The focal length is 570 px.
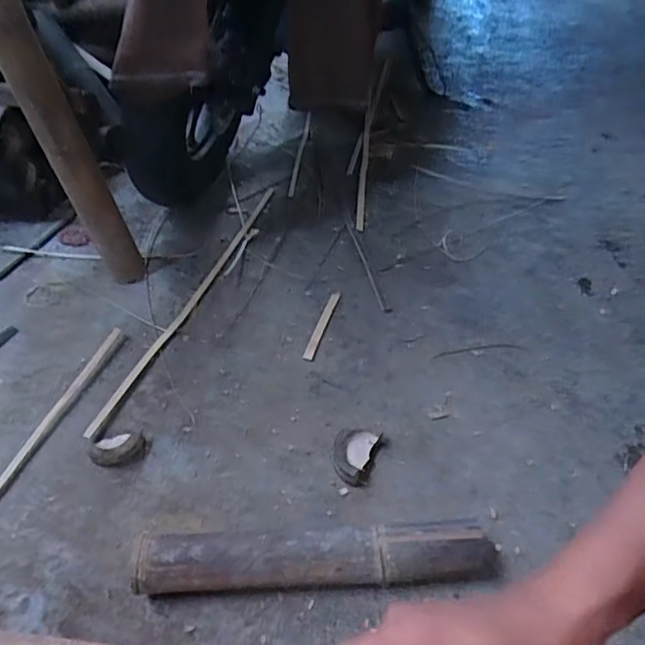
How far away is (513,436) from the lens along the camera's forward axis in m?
0.762

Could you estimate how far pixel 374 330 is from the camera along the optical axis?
906mm

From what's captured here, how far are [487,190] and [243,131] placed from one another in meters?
0.575

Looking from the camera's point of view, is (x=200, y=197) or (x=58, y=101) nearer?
(x=58, y=101)

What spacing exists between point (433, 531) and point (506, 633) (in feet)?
1.185

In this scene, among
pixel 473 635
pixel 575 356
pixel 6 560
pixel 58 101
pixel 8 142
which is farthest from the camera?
pixel 8 142

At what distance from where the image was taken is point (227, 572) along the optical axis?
0.608m

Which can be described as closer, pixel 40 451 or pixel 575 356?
pixel 40 451

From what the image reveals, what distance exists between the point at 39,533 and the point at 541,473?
62.3cm

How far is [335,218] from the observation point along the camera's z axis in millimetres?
1119

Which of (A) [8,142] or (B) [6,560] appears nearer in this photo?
(B) [6,560]

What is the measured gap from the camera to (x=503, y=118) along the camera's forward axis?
142.3 centimetres

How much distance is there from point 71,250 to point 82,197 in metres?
0.217

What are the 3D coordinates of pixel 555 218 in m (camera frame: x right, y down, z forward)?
(0.451, -0.202, 1.112)

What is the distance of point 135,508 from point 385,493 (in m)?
0.310

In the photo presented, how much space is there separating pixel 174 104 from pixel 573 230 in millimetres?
743

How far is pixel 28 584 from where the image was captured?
25.67 inches

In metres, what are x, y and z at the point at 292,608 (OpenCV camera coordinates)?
(-0.033, 0.311, 0.625)

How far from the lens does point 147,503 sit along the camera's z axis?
2.353ft

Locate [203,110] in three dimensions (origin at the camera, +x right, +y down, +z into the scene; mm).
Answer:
(-215, -385, 1040)

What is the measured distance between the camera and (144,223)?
3.638ft

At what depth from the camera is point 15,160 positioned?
98.6cm

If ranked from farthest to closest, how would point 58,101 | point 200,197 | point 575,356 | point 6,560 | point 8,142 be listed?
point 200,197
point 8,142
point 575,356
point 58,101
point 6,560
